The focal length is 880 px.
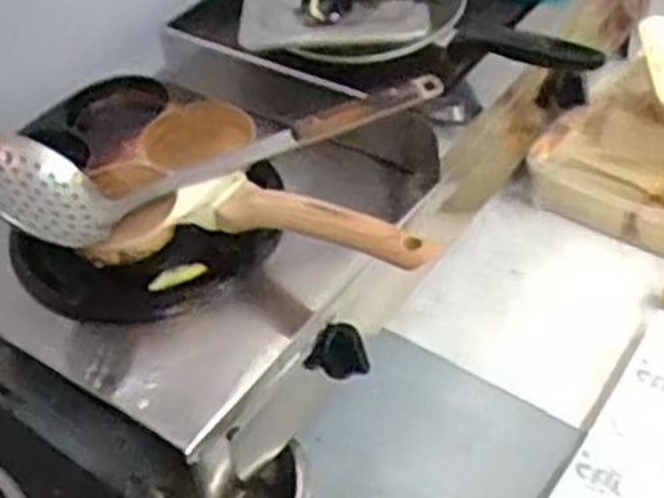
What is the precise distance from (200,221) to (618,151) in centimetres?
39.2

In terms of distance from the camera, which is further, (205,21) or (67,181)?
(205,21)

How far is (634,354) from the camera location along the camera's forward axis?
28.46 inches

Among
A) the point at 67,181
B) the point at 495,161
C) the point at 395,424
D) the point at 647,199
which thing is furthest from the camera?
the point at 495,161

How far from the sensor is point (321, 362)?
2.189ft

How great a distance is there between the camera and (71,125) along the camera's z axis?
0.73m

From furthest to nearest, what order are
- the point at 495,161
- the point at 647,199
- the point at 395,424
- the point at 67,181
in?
the point at 495,161 → the point at 647,199 → the point at 395,424 → the point at 67,181

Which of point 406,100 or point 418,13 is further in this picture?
point 418,13

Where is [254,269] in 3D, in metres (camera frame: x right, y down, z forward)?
(-0.059, 0.016, 0.671)

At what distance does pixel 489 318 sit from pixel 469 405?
0.322 ft

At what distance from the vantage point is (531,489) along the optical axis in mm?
678

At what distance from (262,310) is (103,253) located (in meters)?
0.13

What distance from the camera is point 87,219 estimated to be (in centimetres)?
64.8

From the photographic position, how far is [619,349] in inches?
29.65

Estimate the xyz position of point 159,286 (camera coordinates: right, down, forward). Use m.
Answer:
(-0.130, 0.028, 0.659)

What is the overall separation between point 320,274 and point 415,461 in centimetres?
18.6

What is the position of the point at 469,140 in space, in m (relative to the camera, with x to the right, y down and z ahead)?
(0.137, -0.108, 0.876)

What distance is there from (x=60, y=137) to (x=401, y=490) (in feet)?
1.30

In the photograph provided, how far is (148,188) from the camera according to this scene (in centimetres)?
66.4

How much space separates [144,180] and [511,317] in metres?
0.35

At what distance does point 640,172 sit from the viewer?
790mm

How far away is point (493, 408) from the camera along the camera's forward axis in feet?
2.39

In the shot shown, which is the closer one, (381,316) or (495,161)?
(381,316)
